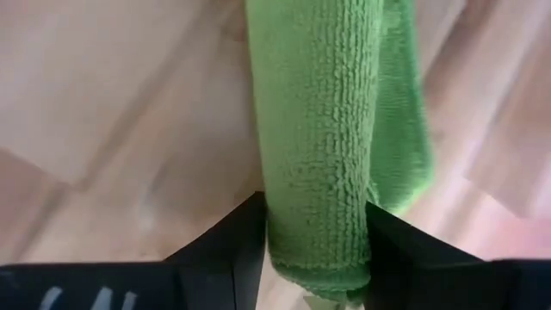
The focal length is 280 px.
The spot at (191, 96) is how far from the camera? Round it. It's 10 cm away.
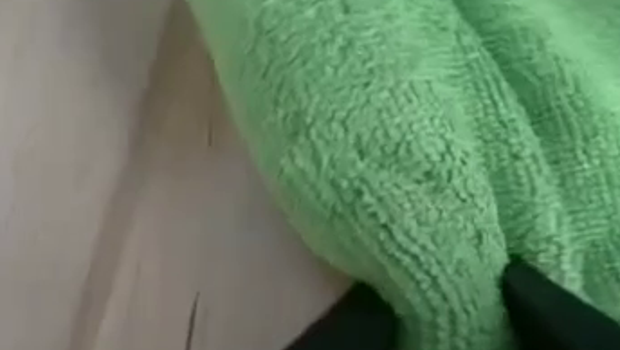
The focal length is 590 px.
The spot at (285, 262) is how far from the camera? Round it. It's 10 cm away.
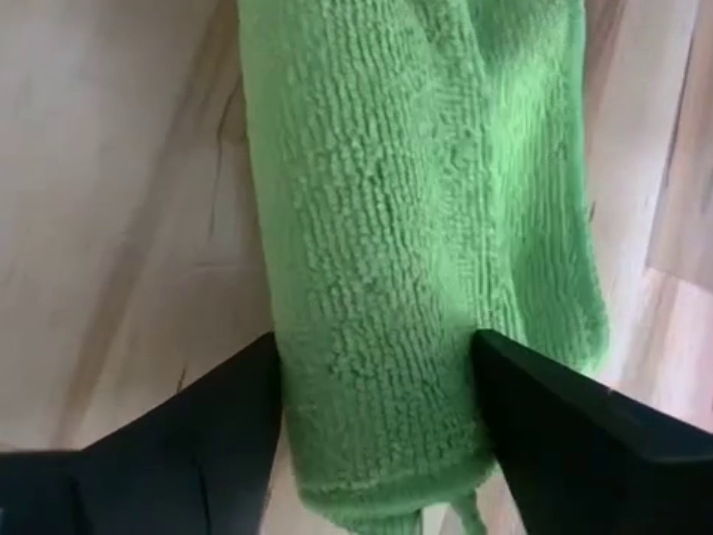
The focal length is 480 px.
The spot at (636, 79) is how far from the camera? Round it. It's 15 cm away.
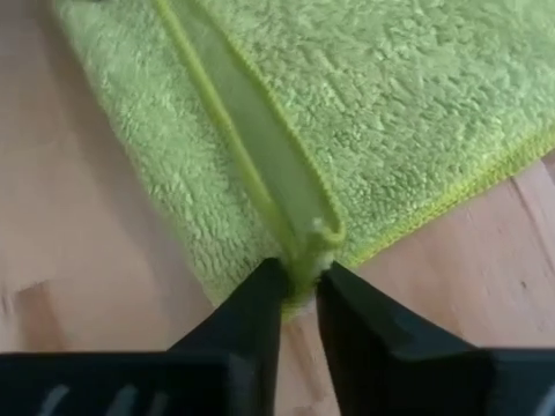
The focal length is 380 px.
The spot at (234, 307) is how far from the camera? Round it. It's 7 cm away.
